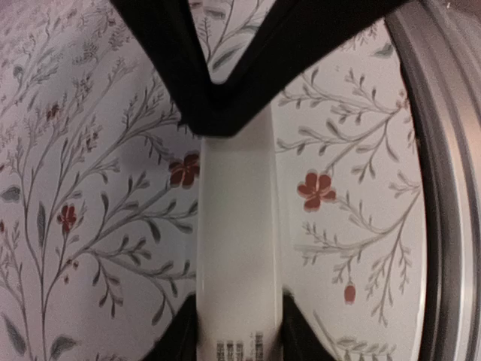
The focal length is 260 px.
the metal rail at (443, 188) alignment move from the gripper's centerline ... right 113mm, up 34mm
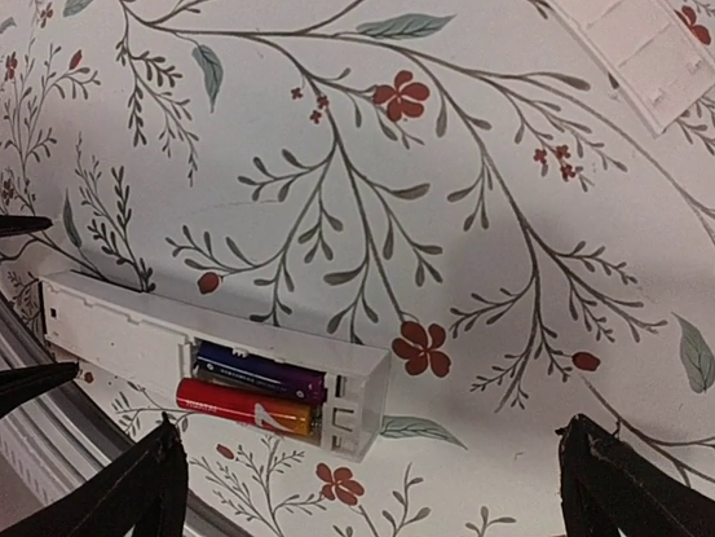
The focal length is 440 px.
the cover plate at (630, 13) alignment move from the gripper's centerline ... right 72mm, up 98mm
